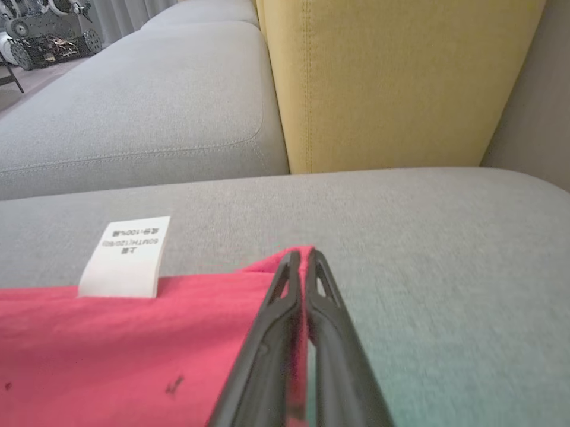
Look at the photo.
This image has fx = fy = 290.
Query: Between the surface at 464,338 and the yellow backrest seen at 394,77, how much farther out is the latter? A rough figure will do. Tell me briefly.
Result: Estimated 20 centimetres.
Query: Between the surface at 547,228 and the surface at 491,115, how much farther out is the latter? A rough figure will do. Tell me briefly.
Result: Estimated 17 centimetres.
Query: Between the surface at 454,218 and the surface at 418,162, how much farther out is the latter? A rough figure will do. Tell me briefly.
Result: Estimated 20 centimetres.
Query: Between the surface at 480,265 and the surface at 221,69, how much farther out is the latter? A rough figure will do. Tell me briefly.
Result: Estimated 49 centimetres.
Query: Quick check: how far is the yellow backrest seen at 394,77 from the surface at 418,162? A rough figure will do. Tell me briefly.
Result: Around 14 centimetres, point to point.
